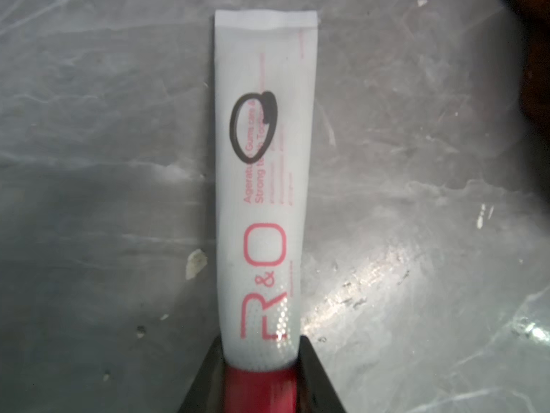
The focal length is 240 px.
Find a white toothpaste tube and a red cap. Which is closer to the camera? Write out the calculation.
White toothpaste tube: pixel (266, 42), depth ≈ 10.4 cm
Red cap: pixel (259, 393), depth ≈ 7.8 cm
Depths: 7.8 < 10.4
Closer to the camera: red cap
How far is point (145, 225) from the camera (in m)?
0.111
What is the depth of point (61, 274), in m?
0.106
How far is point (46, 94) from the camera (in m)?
0.111
